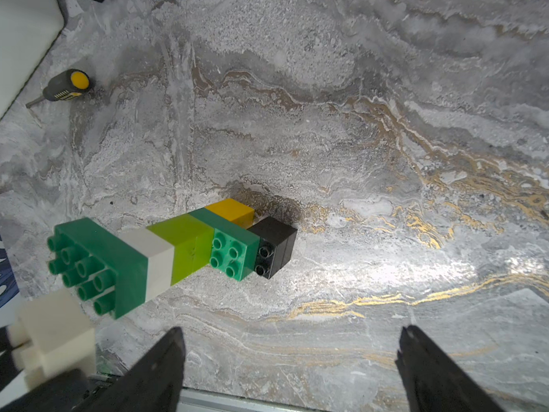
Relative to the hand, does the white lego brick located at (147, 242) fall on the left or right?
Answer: left
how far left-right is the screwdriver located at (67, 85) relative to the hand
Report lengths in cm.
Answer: 27.5 left
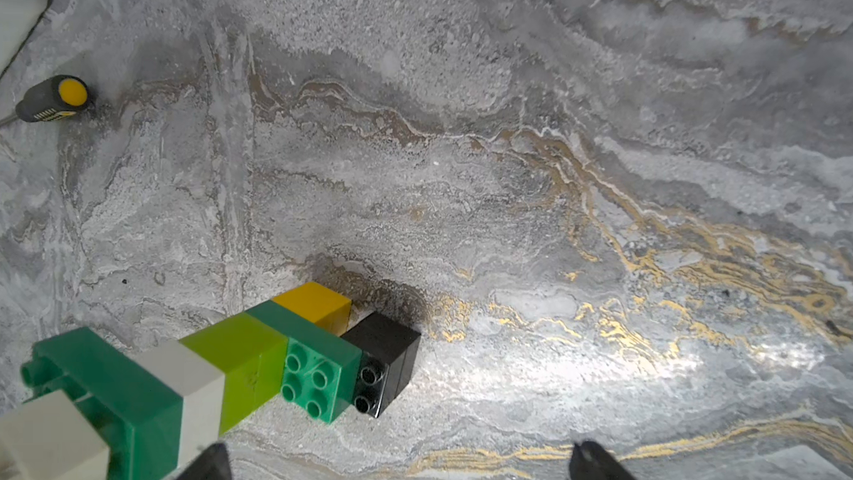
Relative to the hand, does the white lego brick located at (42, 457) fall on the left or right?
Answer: left
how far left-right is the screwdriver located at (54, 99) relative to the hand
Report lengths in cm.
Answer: 26.7 left
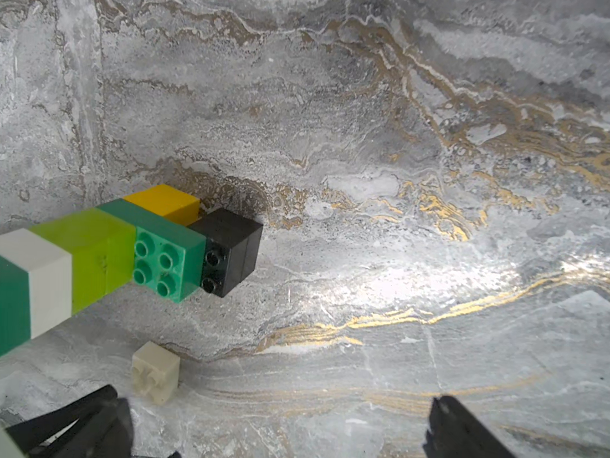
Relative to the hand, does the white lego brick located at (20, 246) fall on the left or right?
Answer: left
